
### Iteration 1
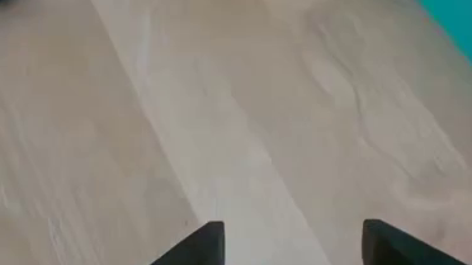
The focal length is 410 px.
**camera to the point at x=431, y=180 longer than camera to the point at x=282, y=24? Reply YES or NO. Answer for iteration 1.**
NO.


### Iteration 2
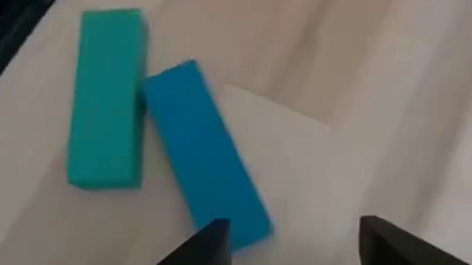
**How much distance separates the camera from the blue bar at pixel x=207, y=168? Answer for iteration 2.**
The camera is 148 mm from the blue bar at pixel x=207, y=168.

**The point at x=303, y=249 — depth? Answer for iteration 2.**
About 144 mm.

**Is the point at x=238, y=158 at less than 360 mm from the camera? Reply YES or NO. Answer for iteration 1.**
YES.

